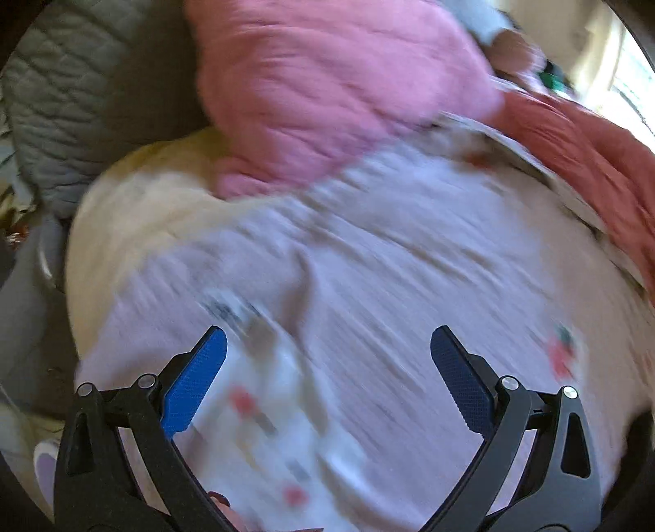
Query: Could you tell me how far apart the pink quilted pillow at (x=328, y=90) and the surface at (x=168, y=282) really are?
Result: Roughly 25.5 cm
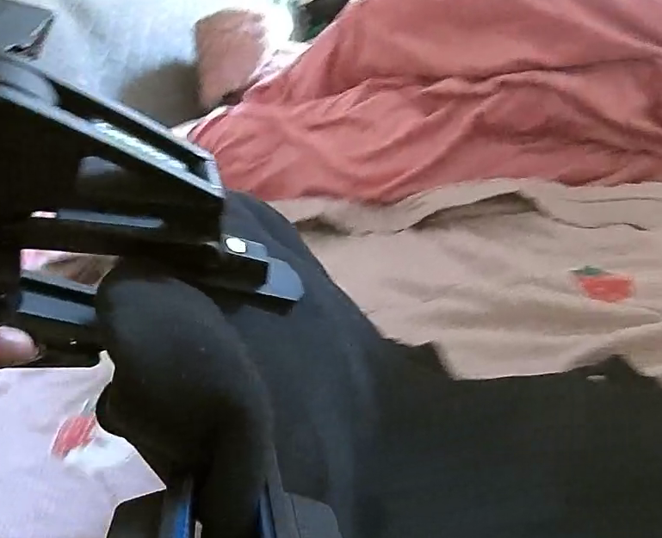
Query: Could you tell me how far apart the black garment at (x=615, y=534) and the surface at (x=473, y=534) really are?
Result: Roughly 6.6 cm
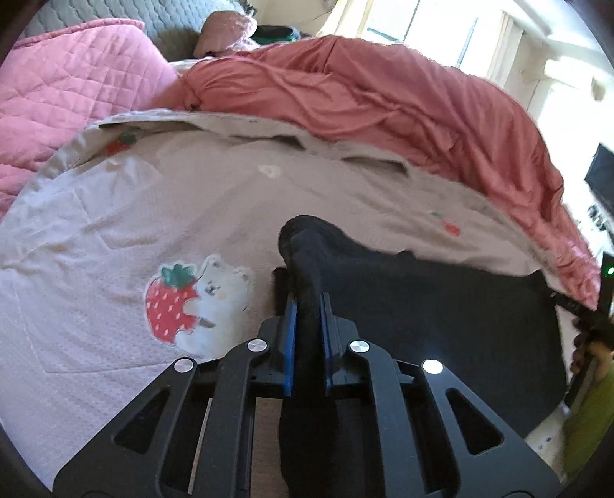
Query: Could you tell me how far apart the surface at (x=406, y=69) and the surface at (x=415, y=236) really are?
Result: Roughly 40.9 cm
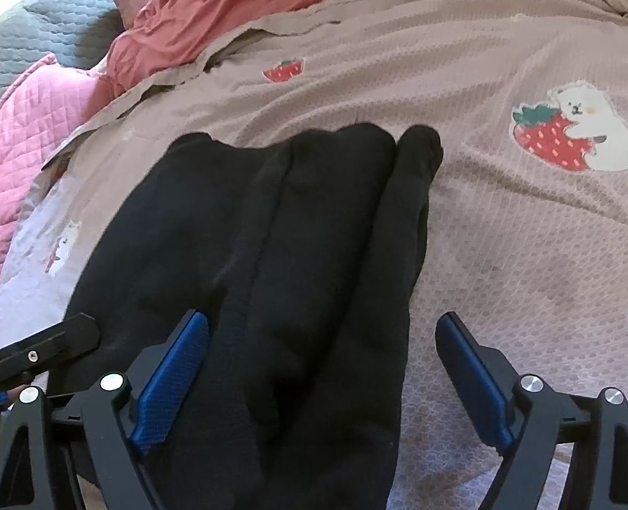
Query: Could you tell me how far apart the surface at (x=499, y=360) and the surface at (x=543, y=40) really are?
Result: Roughly 30.5 cm
